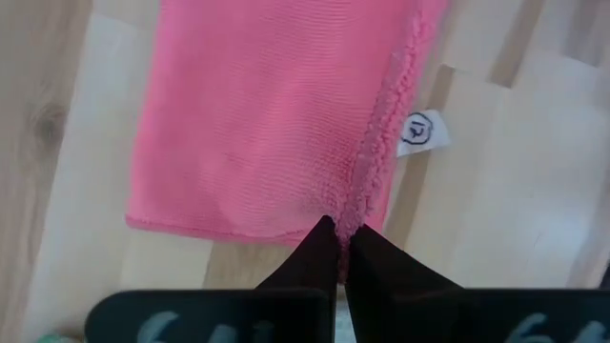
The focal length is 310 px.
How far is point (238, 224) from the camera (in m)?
0.160
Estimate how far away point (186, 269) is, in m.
0.169
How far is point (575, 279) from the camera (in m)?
0.186
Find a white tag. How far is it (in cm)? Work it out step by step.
Location: (424, 131)
Edges: (415, 113), (424, 151)
Apparent span = √((424 − 415)² + (151 − 113)²) = 39 px
Actual span ≈ 2.1 cm
Depth = focal length × actual span ÷ apparent span = 310 × 2.1 ÷ 39 = 16.7 cm
